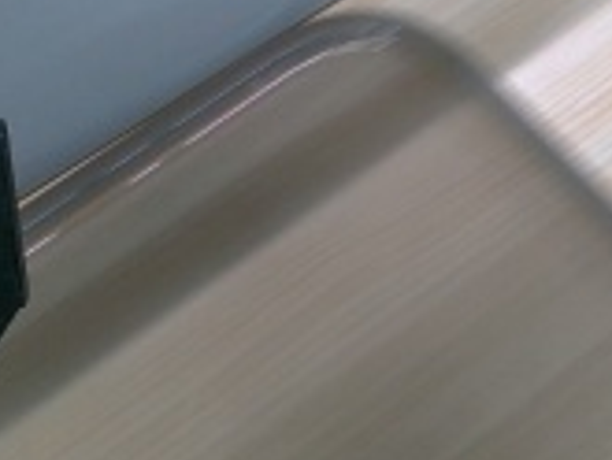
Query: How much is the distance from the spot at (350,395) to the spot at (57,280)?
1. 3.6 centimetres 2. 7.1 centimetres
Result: 2.
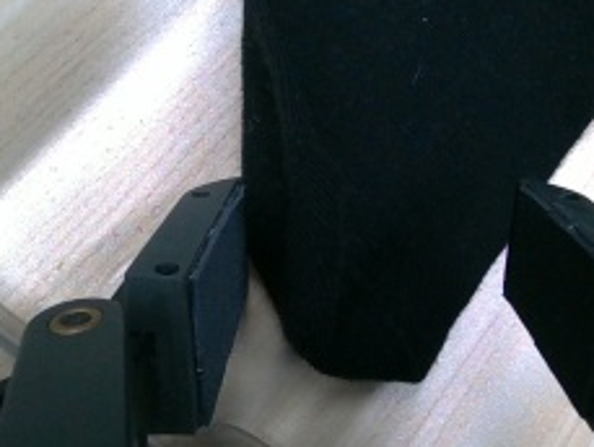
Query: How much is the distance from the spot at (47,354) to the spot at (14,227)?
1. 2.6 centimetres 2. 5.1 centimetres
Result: 2.
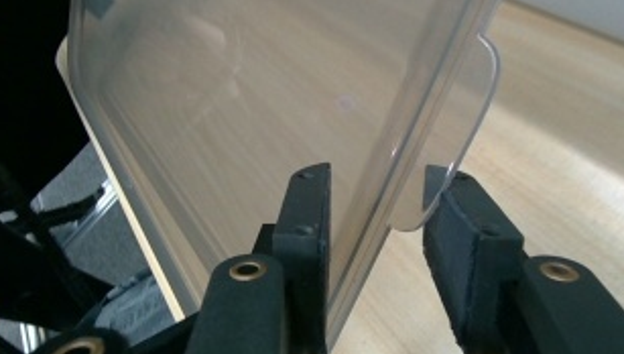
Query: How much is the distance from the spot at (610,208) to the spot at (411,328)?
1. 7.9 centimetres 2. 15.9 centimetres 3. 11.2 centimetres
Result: 1.
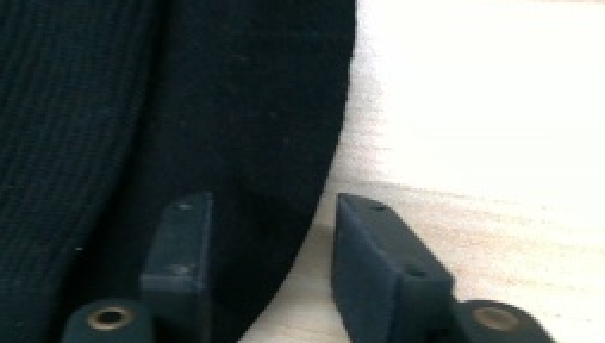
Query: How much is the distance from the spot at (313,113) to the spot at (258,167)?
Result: 1.5 centimetres
